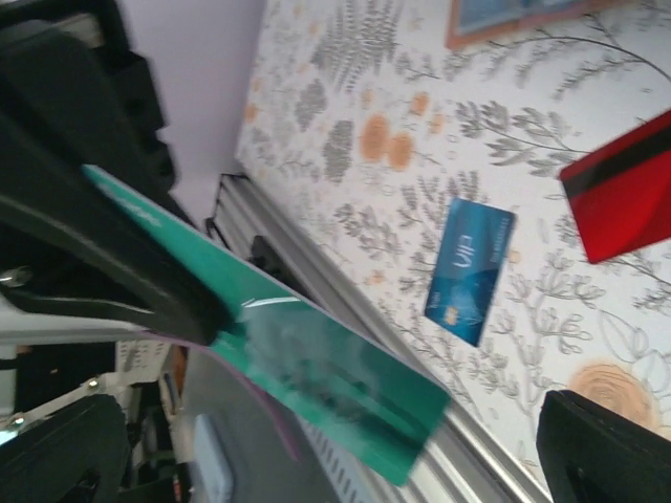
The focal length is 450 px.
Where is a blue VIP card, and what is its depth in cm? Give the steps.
Position in the image: (478, 225)
Opposite edges: (450, 332), (484, 205)
Apparent size = √((484 - 450)² + (332 - 205)²) = 131 px
True size ≈ 8.5 cm
Depth = focal length · true size / apparent size = 450 · 8.5 / 131 = 29.2 cm
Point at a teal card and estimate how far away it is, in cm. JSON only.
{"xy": [373, 403], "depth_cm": 8.3}
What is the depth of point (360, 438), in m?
0.087
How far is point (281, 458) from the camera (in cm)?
49.9
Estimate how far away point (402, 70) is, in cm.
35.5
